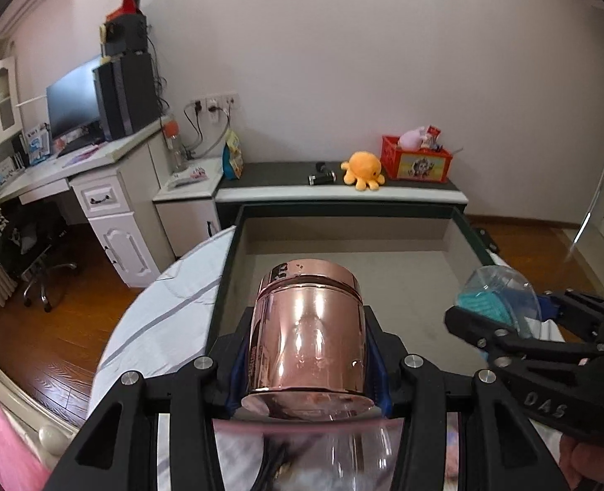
The point at (169, 256) lies at roughly 1176 millimeters from the camera.
From the viewpoint of this photo, the point at (490, 76) is 923 millimeters away.
Between the point at (428, 289) and the point at (200, 136), the one that comes first in depth is the point at (428, 289).
The picture puts the point at (217, 225) at a depth of 1109 millimeters.
Between the point at (259, 122) and the point at (178, 352), the more distant from the lens is the point at (259, 122).
As the crow flies, the point at (217, 225) to the point at (178, 352) is 952 millimeters.
The straight-line distance between the point at (200, 136) and the point at (428, 289) is 1293 millimeters.
